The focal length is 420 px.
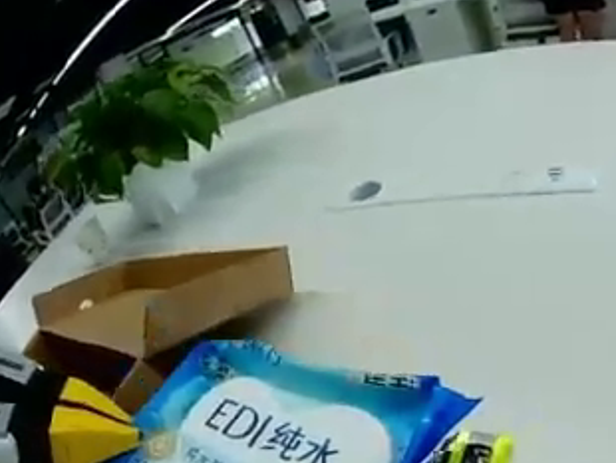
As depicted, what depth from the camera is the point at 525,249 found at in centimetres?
29.2

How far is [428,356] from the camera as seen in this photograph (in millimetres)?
255

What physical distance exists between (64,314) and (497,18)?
3.061m

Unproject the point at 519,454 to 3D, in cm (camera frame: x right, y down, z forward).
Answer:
(10.5, 11.2, 17.2)

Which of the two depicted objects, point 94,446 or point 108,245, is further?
point 108,245

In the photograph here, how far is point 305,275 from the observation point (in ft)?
1.322

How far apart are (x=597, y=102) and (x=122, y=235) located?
93.8 cm

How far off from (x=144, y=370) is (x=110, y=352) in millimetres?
61

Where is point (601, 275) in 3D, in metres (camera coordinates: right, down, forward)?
(0.197, 0.024, 0.235)

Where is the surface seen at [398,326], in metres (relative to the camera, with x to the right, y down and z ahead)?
(0.064, 0.068, 0.290)

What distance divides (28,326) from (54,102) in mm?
6174

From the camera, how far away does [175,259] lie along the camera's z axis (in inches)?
18.36

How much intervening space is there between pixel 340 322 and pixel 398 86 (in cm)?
67.4

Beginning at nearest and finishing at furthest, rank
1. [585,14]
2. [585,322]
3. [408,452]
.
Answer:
1. [408,452]
2. [585,322]
3. [585,14]

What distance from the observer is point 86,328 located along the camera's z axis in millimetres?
363

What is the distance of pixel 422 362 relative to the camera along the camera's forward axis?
0.254m

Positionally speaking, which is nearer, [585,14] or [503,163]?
[503,163]

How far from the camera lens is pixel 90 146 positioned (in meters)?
0.651

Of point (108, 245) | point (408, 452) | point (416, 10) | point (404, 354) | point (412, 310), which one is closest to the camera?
point (408, 452)

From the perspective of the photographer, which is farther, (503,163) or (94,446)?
(503,163)

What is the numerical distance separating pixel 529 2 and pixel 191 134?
2.614 meters

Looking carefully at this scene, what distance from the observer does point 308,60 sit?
4820 mm

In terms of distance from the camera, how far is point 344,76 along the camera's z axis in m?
3.217
